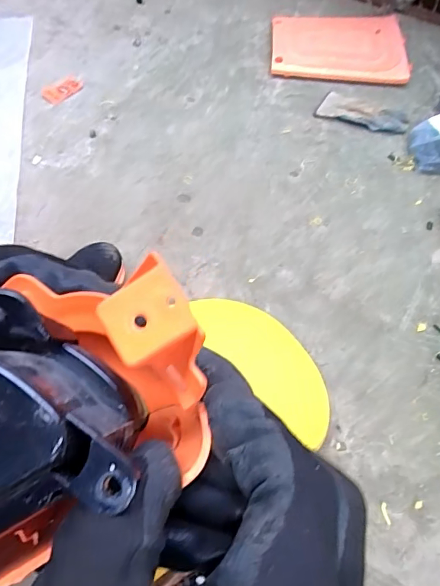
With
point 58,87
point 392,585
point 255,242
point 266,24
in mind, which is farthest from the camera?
point 266,24

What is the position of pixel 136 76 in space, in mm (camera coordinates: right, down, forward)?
(-206, -537, 1101)

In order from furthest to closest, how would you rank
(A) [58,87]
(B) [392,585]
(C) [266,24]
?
(C) [266,24], (A) [58,87], (B) [392,585]

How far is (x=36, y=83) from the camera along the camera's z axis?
3.432 feet

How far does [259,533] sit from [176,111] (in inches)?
41.57

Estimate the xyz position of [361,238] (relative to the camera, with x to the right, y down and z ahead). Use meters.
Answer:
(0.268, -0.104, 0.843)

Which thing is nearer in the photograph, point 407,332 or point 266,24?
point 407,332

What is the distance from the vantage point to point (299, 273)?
2.660ft

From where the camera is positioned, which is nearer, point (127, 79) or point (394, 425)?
point (394, 425)

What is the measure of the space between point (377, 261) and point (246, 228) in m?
0.251

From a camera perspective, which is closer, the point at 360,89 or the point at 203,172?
the point at 203,172

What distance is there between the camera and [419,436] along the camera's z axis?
0.657 meters

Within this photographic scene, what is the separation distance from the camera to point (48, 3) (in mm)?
1266

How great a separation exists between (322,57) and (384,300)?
68.9cm

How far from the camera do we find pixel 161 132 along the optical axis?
3.340 ft

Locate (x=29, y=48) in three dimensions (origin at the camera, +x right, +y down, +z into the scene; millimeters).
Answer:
(-475, -610, 1110)

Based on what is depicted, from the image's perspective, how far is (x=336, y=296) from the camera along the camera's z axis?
0.787 metres

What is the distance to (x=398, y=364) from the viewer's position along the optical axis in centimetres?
71.9

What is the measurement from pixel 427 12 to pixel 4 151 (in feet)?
3.751

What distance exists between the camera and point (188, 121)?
3.345 feet

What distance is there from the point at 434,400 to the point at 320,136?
60.9cm

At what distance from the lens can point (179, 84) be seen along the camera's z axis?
42.81 inches

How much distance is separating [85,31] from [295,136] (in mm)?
658
